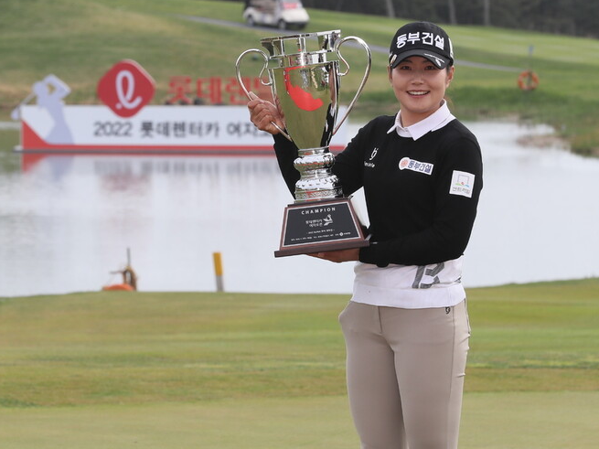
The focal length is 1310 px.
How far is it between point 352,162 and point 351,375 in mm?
643

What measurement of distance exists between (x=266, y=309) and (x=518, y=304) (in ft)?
7.53

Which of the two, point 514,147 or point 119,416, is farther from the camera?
point 514,147

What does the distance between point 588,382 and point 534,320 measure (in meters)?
3.63

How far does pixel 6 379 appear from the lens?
8068 mm

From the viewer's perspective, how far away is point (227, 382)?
781 cm

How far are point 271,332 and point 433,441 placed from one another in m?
7.15

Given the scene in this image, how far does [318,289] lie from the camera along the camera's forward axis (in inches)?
633

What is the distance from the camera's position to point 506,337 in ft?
32.7

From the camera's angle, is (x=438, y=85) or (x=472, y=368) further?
(x=472, y=368)

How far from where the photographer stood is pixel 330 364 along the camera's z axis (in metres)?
8.57

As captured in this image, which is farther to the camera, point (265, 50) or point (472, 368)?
point (472, 368)

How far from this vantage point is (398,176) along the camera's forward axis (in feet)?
11.6

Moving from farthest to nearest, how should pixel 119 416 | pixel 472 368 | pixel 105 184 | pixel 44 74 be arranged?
pixel 44 74
pixel 105 184
pixel 472 368
pixel 119 416

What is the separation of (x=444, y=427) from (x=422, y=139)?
2.56 ft

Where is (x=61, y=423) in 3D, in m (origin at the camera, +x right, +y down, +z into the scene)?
(-1.08, 0.91, 5.98)

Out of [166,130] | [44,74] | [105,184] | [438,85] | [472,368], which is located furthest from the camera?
[44,74]

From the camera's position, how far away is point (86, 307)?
1203cm

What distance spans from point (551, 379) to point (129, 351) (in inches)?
130

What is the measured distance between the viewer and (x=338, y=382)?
770 cm

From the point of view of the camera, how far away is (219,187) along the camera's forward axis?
91.2 ft

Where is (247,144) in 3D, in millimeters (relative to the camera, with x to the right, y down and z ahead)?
(-1341, -2070, 33701)

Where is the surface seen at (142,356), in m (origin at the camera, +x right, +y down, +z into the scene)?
(-1.11, 0.93, 9.26)
